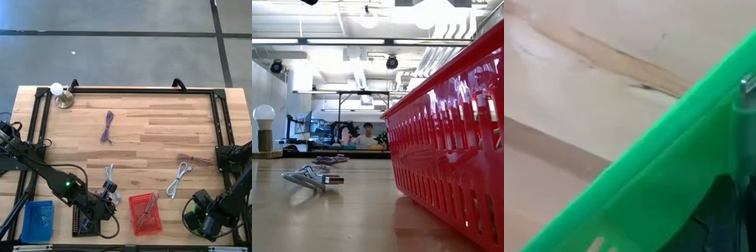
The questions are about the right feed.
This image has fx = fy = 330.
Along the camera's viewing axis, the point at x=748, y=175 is 3.9 inches out.
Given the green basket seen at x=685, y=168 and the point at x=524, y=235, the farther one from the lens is the point at x=524, y=235.
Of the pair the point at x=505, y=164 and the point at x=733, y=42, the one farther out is the point at x=505, y=164.
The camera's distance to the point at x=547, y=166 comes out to 6.0 inches.
